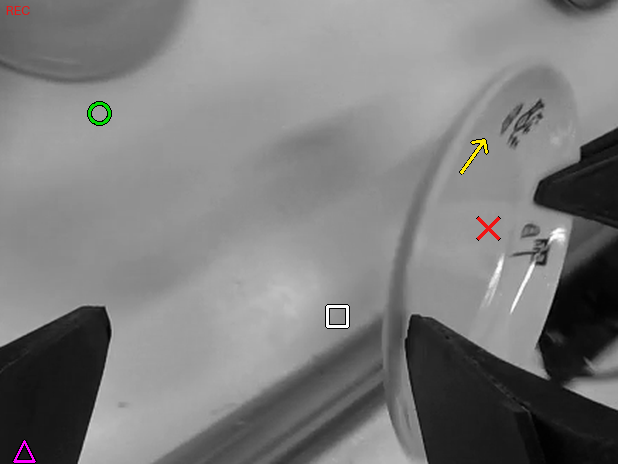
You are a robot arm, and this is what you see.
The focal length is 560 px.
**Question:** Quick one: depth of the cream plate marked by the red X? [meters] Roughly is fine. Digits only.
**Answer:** 0.24

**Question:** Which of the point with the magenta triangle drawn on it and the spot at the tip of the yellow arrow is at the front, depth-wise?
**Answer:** point with the magenta triangle drawn on it

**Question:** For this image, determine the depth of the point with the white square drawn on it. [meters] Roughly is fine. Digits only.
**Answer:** 0.41

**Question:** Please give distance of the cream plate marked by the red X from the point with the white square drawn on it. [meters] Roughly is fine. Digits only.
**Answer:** 0.19

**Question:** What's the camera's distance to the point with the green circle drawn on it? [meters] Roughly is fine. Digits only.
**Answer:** 0.31

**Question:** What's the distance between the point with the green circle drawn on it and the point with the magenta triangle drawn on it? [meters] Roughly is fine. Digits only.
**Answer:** 0.25

